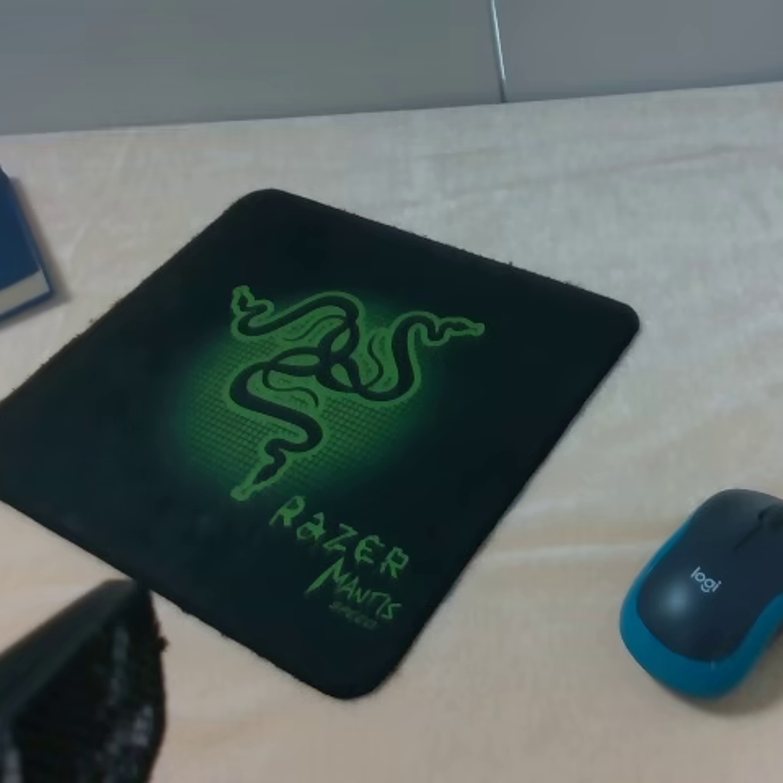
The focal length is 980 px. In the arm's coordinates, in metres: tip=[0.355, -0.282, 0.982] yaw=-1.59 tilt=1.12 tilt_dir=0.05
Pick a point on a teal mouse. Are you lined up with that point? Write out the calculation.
Teal mouse: pixel (734, 592)
Where the gripper would land if lowered straight down: below the image
Error right in the image ≈ 0.052 m
Error up in the image ≈ 0.130 m
Image right, in the arm's axes = (cos(yaw), sin(yaw)) = (cos(-1.59), sin(-1.59)) = (-0.019, -1.000)
Image up, in the arm's axes = (-sin(yaw), cos(yaw)) = (1.000, -0.019)
Move = error right · image right + error up · image up = 0.052 · (-0.019, -1.000) + 0.130 · (1.000, -0.019) = (0.129, -0.054) m
Target = tip + move = (0.355, -0.282) + (0.129, -0.054) = (0.484, -0.336) m
Length of the move = √(0.129² + (-0.054)²) = 0.140 m
Lined up (within 0.02 m)? 0.140 ≥ 0.02, so no
